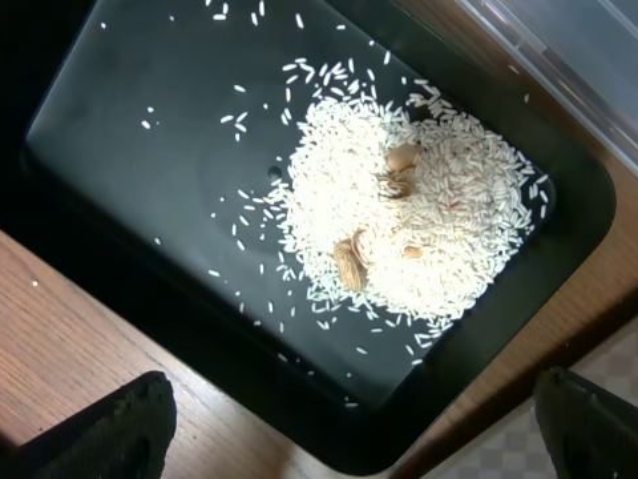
**Give the straight-line distance between the black tray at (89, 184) and the tool tip. I need it in inches.**
Close to 8.4 in.

